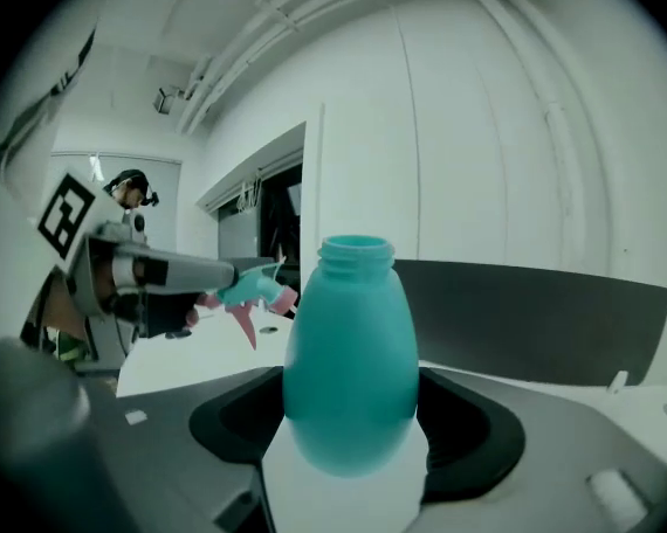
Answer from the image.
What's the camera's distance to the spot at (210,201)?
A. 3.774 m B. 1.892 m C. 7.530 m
B. 1.892 m
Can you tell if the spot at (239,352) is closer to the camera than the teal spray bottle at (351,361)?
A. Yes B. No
B. No
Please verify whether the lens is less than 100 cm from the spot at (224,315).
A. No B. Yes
B. Yes
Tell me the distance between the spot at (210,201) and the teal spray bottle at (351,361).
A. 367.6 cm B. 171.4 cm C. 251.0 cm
C. 251.0 cm
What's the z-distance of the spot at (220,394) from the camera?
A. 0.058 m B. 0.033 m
A. 0.058 m
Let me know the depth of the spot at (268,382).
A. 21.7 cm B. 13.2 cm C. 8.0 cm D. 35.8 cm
C. 8.0 cm
